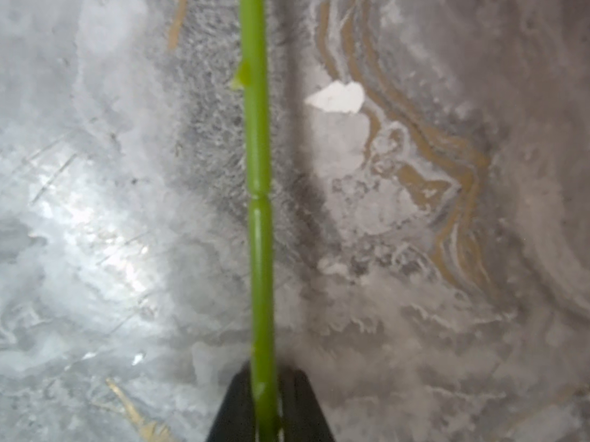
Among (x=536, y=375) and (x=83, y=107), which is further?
(x=536, y=375)

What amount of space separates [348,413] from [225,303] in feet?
0.15

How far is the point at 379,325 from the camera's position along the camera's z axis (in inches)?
3.84

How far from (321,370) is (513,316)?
0.171 ft

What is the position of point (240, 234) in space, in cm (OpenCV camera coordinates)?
(-1.4, 0.3, 8.6)

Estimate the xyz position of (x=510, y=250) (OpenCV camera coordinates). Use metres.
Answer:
(0.053, 0.006, 0.094)

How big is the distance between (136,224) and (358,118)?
57mm

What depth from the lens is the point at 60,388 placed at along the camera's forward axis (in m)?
0.09

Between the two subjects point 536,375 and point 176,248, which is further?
point 536,375

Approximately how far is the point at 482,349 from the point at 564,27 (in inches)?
2.98

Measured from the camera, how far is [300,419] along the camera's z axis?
83 mm

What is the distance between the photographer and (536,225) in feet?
0.30

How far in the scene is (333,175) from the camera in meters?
0.08

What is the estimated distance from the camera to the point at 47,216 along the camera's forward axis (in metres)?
0.08

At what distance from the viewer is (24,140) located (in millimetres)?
75

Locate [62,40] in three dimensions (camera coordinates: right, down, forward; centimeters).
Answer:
(-4.9, -3.5, 6.9)

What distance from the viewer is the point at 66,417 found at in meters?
0.10

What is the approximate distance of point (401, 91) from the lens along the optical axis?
0.08 metres

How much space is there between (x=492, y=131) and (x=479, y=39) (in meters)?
0.02

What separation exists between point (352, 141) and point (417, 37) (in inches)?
0.98

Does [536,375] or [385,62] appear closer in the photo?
[385,62]
